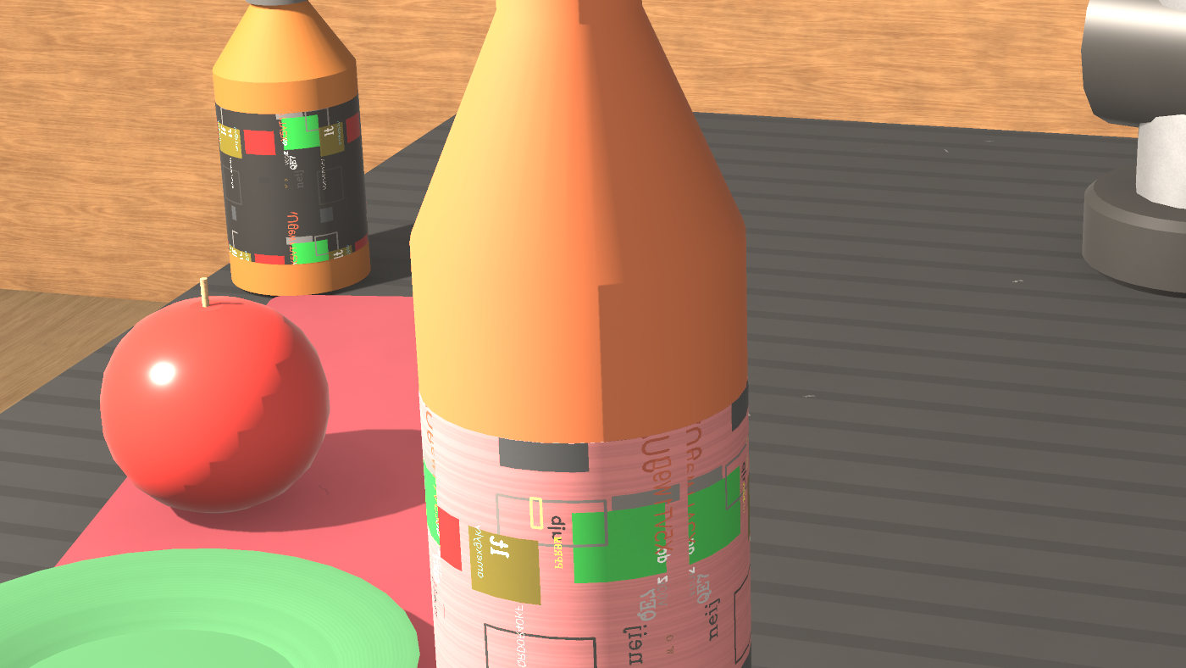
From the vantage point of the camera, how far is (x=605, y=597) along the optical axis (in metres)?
0.517

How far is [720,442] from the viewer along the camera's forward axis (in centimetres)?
52.1

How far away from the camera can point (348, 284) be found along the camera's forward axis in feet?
3.507

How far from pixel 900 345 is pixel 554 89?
0.508 m

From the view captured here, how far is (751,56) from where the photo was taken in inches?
134.63

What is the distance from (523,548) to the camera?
0.516 m

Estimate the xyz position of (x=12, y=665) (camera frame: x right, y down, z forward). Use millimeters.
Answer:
(-180, 103, 723)

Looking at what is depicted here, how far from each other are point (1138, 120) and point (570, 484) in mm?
596

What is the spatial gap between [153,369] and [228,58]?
0.272 m

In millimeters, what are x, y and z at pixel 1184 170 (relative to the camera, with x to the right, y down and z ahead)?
(260, -72, 1022)

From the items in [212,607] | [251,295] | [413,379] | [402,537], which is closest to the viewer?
[212,607]

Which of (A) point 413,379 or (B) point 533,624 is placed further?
(A) point 413,379

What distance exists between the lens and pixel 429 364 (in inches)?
20.47

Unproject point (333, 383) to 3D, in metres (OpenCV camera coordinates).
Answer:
(-0.106, 0.020, 0.955)

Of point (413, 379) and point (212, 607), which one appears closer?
point (212, 607)

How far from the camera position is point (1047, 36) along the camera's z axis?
3273mm

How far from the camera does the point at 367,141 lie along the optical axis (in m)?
3.666

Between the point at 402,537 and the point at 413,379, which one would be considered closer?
the point at 402,537

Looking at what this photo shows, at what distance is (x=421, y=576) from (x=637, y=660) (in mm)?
270

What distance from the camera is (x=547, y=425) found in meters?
0.504

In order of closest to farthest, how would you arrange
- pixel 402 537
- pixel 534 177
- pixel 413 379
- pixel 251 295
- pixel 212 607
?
1. pixel 534 177
2. pixel 212 607
3. pixel 402 537
4. pixel 413 379
5. pixel 251 295

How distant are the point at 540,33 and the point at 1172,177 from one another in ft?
1.952

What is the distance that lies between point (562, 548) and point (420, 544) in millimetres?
301
